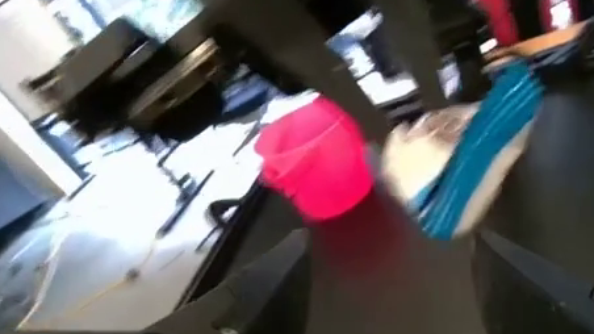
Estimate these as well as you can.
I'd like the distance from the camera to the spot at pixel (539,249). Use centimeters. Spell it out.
thirty-five centimetres

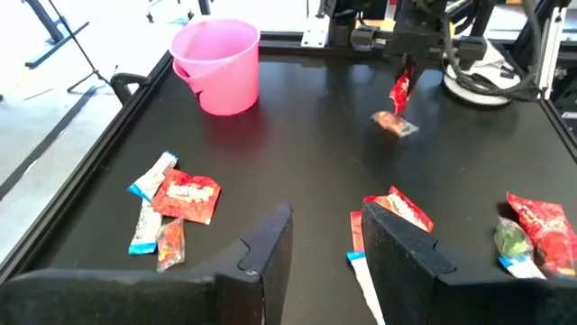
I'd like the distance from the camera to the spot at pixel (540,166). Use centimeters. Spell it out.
forty-two centimetres

